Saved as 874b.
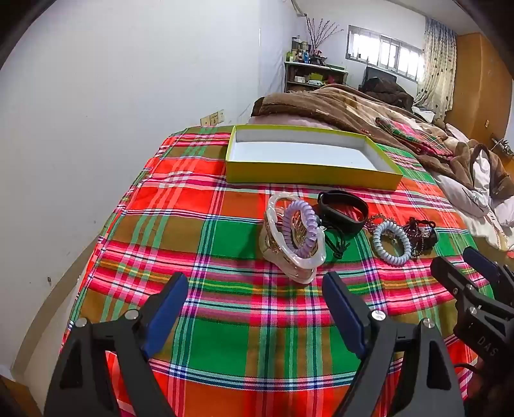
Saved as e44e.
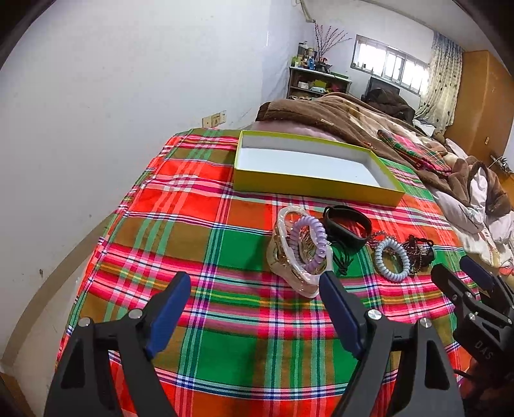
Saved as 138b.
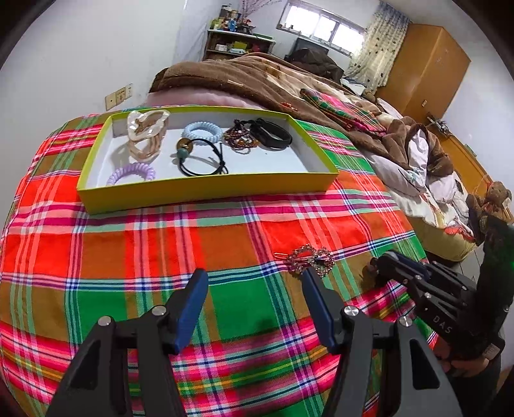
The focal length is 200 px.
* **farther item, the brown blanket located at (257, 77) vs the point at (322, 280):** the brown blanket located at (257, 77)
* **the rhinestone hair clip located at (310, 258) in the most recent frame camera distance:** 16 cm
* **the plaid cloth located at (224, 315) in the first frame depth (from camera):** 14 cm
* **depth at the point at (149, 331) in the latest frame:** 6 cm
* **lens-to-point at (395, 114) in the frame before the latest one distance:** 156 cm
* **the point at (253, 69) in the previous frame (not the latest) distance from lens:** 125 cm
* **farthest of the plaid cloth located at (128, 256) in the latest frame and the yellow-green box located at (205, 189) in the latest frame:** the yellow-green box
